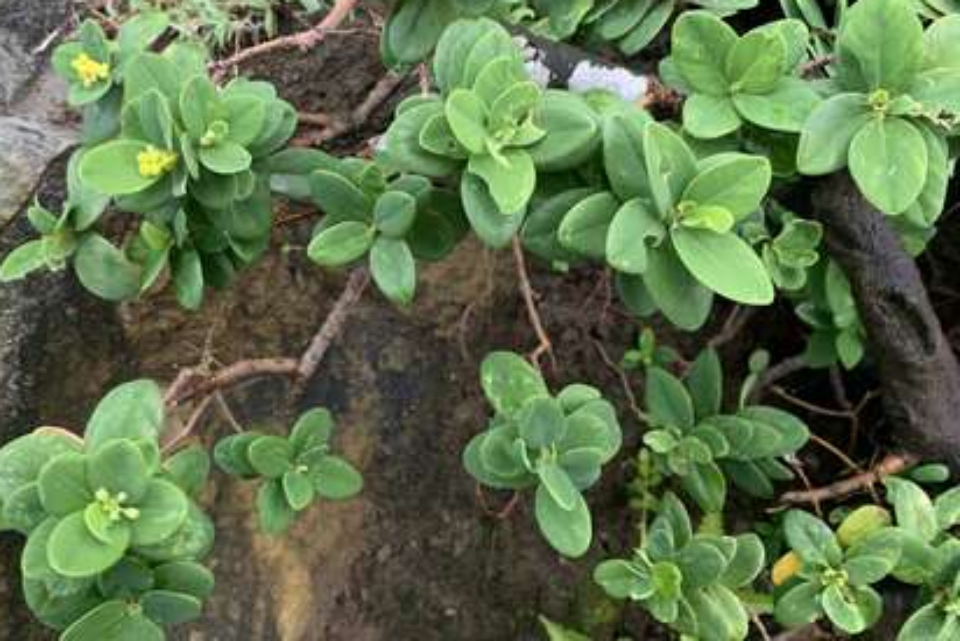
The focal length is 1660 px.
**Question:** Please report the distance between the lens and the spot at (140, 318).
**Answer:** 30.2 inches

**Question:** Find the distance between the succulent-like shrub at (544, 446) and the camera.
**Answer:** 25.3 inches

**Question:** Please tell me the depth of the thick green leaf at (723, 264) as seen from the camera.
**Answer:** 23.2 inches

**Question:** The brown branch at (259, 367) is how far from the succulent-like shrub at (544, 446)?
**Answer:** 5.8 inches

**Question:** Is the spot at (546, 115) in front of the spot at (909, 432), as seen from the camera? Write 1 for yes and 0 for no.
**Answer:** 1

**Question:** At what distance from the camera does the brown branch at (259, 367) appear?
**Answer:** 28.6 inches

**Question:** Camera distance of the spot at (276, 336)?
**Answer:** 31.7 inches

